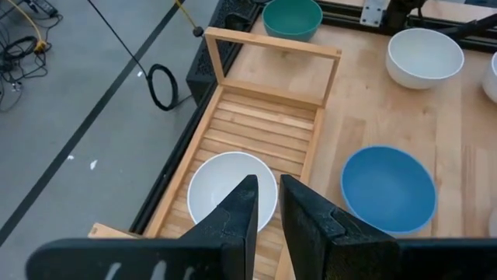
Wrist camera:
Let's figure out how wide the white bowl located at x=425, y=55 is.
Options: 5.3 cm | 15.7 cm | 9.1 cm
15.7 cm
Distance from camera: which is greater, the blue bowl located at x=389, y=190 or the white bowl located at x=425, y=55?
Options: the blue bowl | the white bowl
the white bowl
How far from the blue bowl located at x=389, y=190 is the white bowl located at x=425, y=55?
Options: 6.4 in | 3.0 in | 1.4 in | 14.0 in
14.0 in
